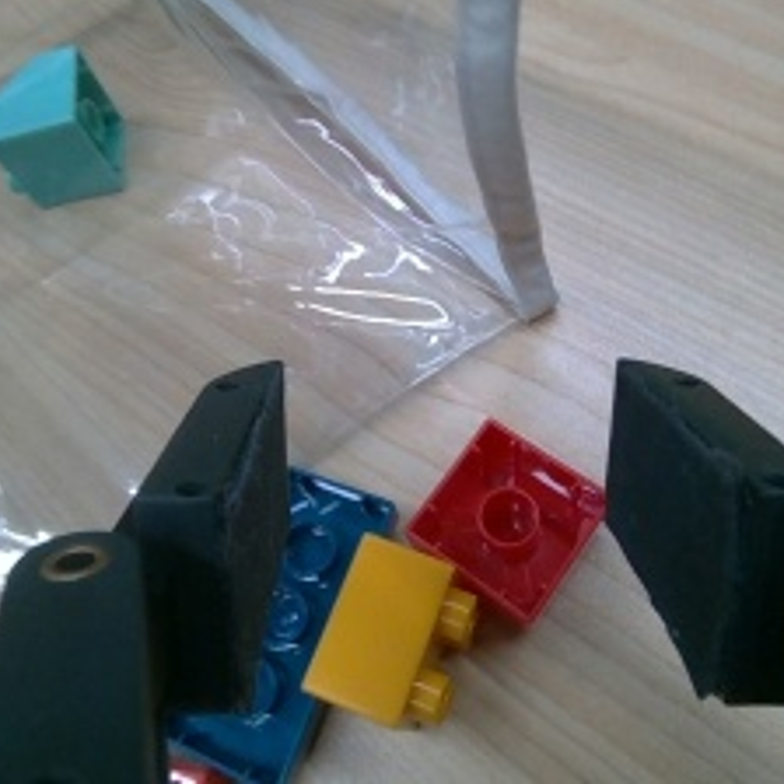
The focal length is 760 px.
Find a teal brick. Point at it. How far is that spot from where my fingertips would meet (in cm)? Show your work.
Where the fingertips would meet: at (447, 408), depth ~ 11.2 cm
Teal brick: at (54, 124), depth ~ 21.6 cm
Forward = object depth - fingertip depth = 21.6 - 11.2 = 10.4 cm
Right of the fingertips ~ -10.4 cm
Down from the fingertips ~ -7.5 cm
Distance = sqrt(forward**2 + right**2 + down**2) = sqrt(10.4**2 + (-10.4)**2 + (-7.5)**2) = 16.5 cm
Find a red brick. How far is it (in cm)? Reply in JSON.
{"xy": [505, 516], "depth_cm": 16.6}
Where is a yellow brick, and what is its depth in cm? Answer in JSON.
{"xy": [397, 628], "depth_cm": 14.3}
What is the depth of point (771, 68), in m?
0.23
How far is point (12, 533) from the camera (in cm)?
19.6
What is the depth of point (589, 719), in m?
0.16
